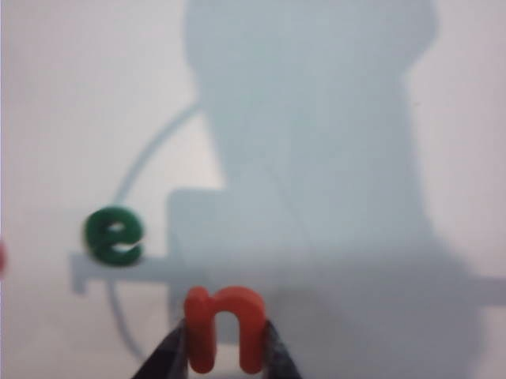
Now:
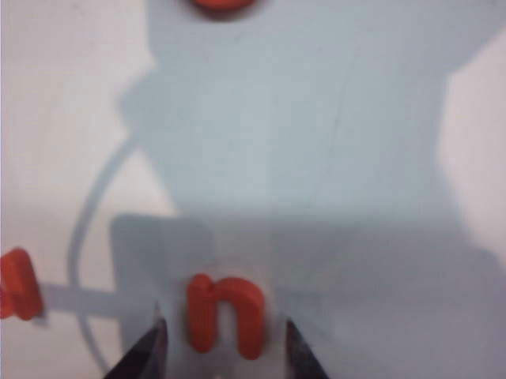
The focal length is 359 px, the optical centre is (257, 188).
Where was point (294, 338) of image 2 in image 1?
on the gripper
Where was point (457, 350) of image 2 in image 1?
out of view
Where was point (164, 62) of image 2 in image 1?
out of view
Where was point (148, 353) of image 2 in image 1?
on the gripper
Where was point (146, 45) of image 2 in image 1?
out of view
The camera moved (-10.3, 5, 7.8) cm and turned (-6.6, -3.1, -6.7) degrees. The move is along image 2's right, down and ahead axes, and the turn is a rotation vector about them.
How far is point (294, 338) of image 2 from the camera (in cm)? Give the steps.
Match in image 1: it moves with the camera, so can't triangulate
Depth by eye ≈ 8.7 cm
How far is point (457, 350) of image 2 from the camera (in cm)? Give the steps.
Match in image 1: out of view, so can't triangulate
Depth by eye ≈ 9.7 cm
